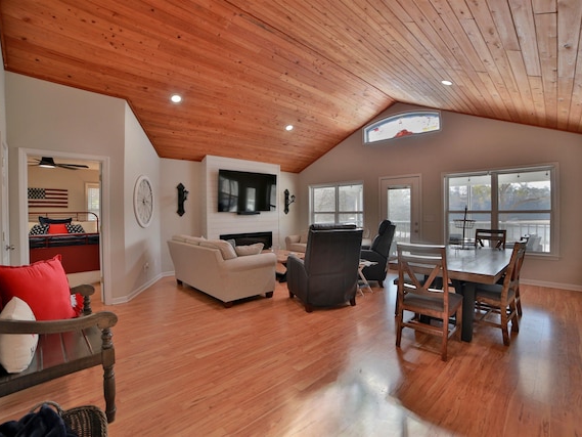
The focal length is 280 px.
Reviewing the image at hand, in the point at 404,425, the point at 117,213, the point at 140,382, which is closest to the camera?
the point at 404,425

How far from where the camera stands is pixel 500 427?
1.64 meters

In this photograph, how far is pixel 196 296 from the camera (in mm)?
4502

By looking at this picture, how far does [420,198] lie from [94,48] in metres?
5.87

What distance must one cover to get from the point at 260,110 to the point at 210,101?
0.94 meters

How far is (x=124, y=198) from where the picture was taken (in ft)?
13.7

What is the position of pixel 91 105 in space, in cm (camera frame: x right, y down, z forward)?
(-263, -149, 391)

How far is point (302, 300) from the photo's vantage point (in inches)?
151

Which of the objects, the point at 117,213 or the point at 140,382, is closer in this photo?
the point at 140,382

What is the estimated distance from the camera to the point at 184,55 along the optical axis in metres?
3.77

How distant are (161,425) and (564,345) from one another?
350 centimetres

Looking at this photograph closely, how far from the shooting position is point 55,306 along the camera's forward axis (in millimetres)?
2082

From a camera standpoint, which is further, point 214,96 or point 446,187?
point 446,187

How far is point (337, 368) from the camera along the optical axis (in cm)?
233

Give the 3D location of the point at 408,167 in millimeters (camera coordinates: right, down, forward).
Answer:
(2610, -1131, 6152)

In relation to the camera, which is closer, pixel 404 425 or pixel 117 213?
pixel 404 425

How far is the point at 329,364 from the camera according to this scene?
2.39 meters

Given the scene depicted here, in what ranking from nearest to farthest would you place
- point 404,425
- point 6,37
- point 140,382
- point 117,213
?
point 404,425 → point 140,382 → point 6,37 → point 117,213

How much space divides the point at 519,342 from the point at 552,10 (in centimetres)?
280

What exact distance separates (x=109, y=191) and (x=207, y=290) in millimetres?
1921

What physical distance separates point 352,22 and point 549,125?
12.5 ft

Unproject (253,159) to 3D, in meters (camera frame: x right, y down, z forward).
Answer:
(-0.91, -1.45, 7.01)

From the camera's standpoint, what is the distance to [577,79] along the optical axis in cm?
258
